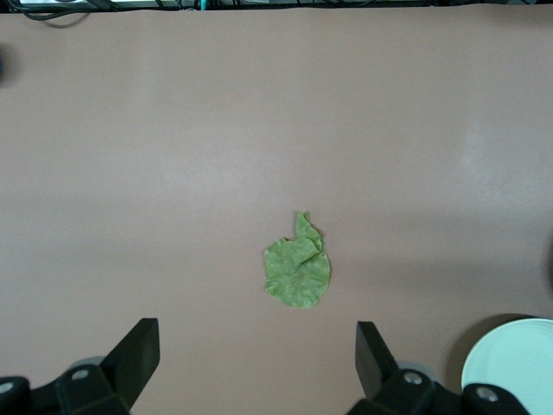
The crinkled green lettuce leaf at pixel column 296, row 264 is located thirty-five centimetres from the end effector's fingertips.
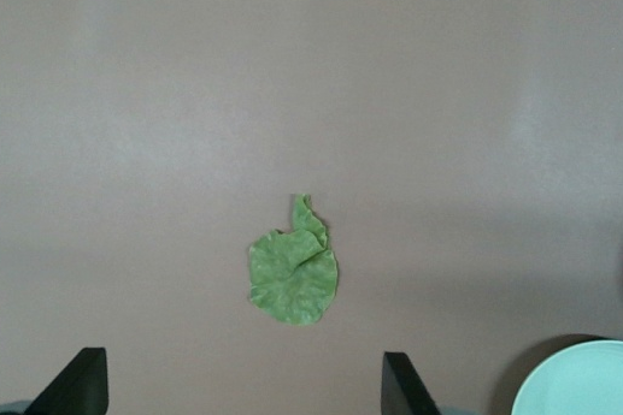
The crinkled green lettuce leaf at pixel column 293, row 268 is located thirty-seven centimetres from the end effector's fingertips.
